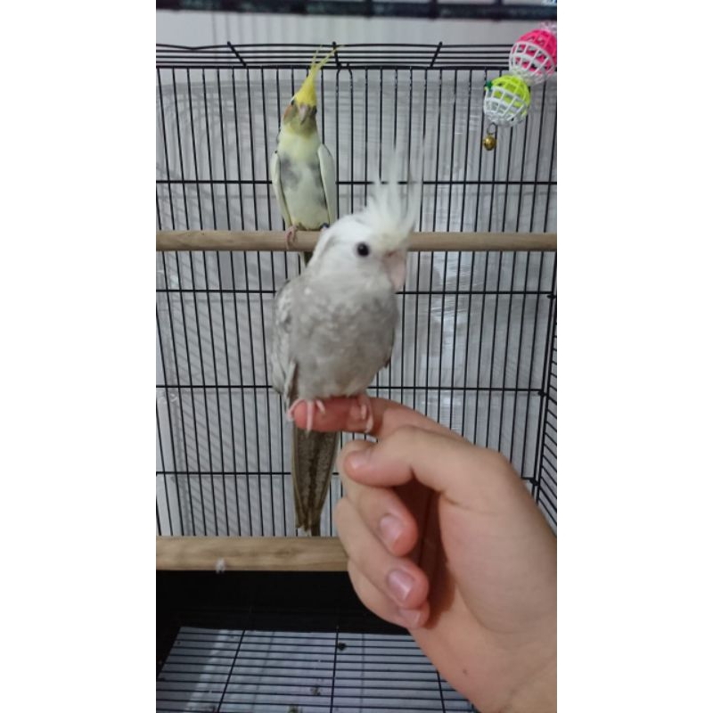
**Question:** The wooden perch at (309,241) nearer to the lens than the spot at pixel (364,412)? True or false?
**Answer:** False.

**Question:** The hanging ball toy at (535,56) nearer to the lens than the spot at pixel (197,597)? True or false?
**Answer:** True.

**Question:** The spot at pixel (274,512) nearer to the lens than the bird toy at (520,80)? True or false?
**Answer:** False.

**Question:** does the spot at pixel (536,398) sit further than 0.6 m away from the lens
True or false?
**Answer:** True.

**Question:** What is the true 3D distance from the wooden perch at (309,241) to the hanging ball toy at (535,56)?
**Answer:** 24.8 cm.

